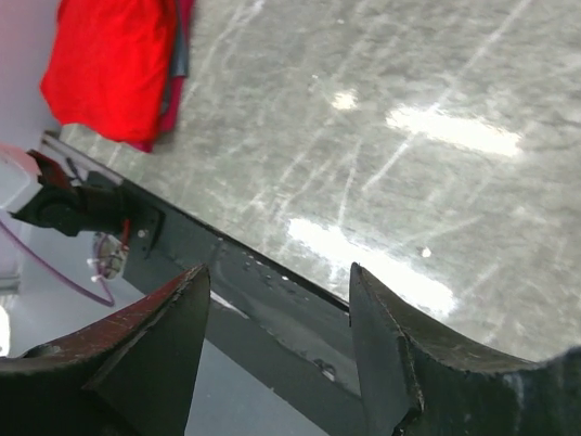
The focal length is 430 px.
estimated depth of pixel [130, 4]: 0.548 m
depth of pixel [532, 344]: 0.313 m
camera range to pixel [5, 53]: 0.702 m
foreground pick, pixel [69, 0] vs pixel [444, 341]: pixel [444, 341]
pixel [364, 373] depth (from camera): 0.114 m
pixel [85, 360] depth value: 0.067 m
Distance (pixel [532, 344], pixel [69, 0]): 0.758 m
